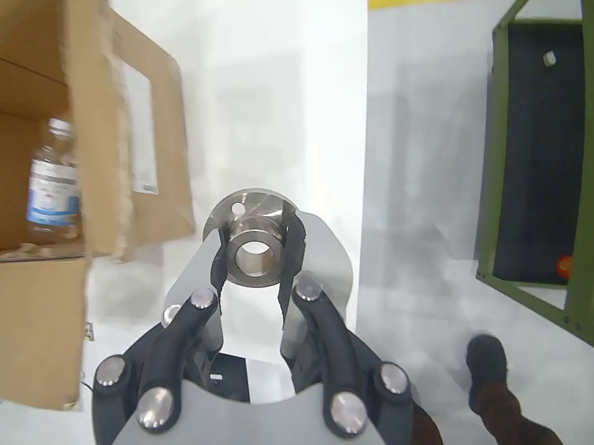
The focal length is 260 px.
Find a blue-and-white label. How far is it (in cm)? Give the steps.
Location: (53, 187)
Edges: (51, 225), (56, 164)
Apparent size = √((56 - 51)² + (225 - 164)²) = 61 px
True size ≈ 8.9 cm
Distance = focal length · true size / apparent size = 260 · 8.9 / 61 = 37.9 cm
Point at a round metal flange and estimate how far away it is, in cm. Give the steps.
Location: (252, 216)
Edges: (234, 283), (257, 188)
Apparent size = √((257 - 234)² + (283 - 188)²) = 98 px
True size ≈ 5.1 cm
Distance = focal length · true size / apparent size = 260 · 5.1 / 98 = 13.5 cm
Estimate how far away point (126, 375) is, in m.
0.068
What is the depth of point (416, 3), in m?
0.739
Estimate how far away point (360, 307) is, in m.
0.892
